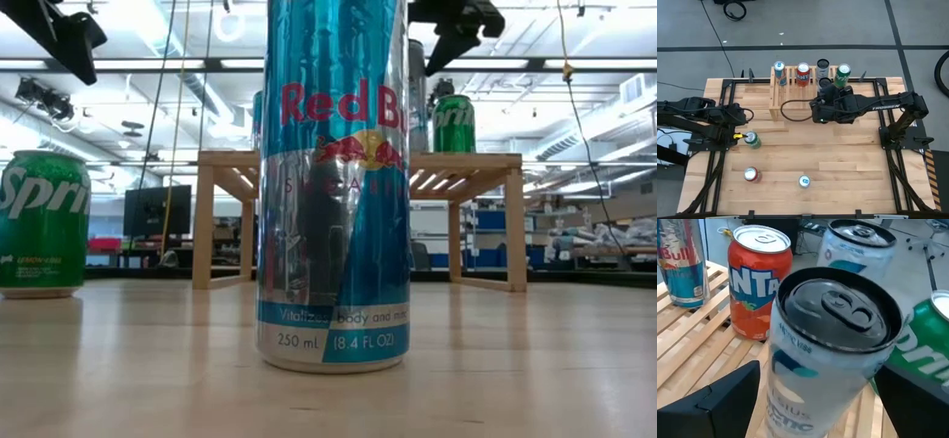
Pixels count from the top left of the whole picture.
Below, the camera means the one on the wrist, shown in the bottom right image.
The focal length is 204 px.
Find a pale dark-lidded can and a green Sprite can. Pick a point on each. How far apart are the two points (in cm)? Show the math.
Pale dark-lidded can: pixel (855, 244), depth ≈ 14.1 cm
Green Sprite can: pixel (943, 341), depth ≈ 15.8 cm
Difference across the image ≈ 10.0 cm
Depth difference = 15.8 - 14.1 = 1.7 cm
Distance = √(difference across the image² + depth difference²) = √(10.0² + 1.7²) = 10.1 cm
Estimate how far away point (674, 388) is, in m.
0.20
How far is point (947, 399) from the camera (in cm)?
6.3
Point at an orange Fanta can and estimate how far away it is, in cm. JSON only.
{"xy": [758, 281], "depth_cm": 19.4}
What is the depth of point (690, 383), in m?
0.21
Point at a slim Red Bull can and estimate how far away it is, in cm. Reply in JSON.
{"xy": [677, 262], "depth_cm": 22.9}
